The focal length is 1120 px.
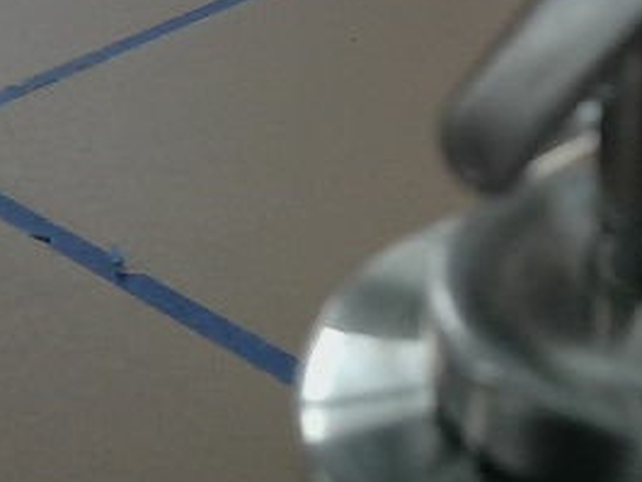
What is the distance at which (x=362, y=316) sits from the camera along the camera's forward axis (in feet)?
0.591

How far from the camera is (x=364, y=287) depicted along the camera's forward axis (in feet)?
0.632

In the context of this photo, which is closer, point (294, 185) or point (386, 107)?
point (294, 185)

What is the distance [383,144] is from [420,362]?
297 millimetres

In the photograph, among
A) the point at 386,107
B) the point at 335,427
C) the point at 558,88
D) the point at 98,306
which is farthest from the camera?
the point at 386,107

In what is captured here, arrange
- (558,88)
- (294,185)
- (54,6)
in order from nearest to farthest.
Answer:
(558,88), (294,185), (54,6)

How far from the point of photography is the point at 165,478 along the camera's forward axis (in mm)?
309

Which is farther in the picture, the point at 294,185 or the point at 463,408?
the point at 294,185

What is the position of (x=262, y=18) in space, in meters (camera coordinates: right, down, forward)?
(-0.027, -0.108, 0.554)

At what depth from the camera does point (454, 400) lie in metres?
0.151

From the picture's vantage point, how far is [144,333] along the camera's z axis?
0.360m

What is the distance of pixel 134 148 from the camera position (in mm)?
454

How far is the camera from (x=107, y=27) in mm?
546

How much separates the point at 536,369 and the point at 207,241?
267mm

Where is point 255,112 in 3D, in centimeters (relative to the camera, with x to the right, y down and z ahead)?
(-2.6, -5.3, 47.6)

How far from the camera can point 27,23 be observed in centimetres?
55.2

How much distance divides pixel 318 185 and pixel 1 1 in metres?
0.231

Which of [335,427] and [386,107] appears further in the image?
[386,107]

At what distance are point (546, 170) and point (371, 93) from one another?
1.061 feet

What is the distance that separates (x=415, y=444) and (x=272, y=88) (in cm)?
35.3

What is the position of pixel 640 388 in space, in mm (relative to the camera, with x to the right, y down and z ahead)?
(40, 19, 138)

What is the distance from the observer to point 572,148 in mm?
168
